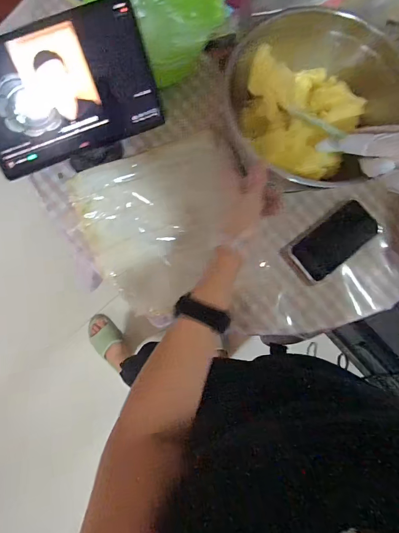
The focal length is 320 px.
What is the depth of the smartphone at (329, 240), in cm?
54.7
